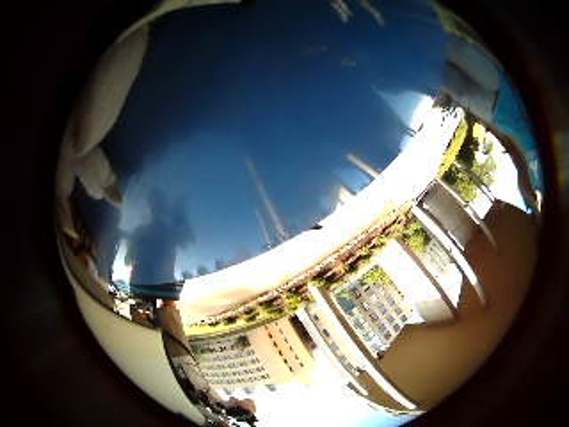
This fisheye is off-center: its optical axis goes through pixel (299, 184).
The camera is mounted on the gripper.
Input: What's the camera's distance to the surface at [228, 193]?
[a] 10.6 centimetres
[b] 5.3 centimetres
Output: a
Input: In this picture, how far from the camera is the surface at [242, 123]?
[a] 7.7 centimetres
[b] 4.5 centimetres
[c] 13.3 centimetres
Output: a
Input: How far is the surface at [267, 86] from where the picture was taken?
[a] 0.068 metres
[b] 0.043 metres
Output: a
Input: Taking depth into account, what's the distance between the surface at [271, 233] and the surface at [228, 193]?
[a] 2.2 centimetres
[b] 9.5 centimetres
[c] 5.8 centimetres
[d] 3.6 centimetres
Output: b
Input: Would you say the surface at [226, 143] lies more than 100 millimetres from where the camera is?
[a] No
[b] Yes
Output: a
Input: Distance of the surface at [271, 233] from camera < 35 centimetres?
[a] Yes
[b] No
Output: a
